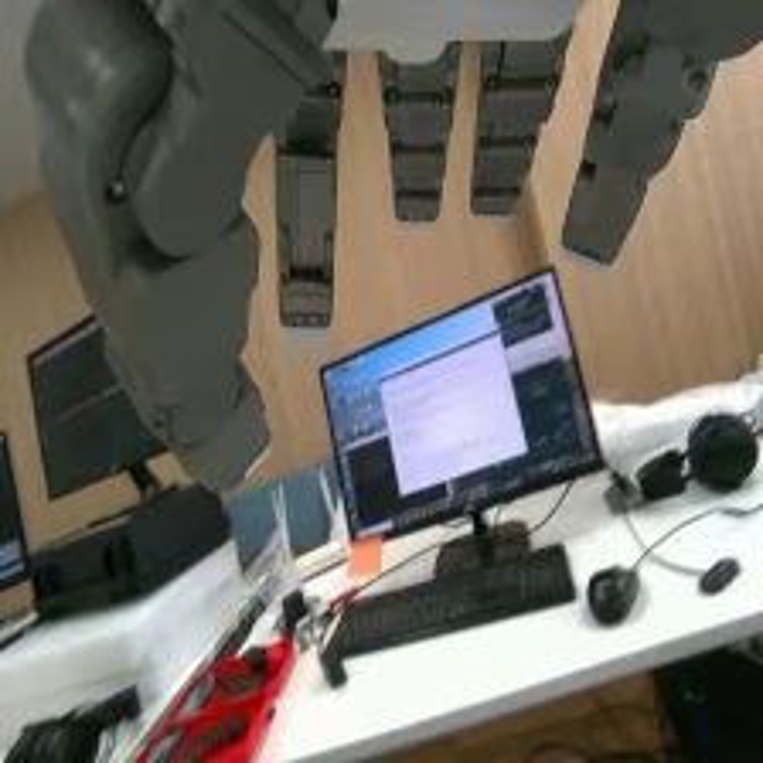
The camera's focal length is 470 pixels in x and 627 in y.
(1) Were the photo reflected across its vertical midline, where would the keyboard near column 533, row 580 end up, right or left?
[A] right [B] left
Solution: B
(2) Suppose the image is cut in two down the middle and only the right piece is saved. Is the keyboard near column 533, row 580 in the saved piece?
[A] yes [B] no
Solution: A
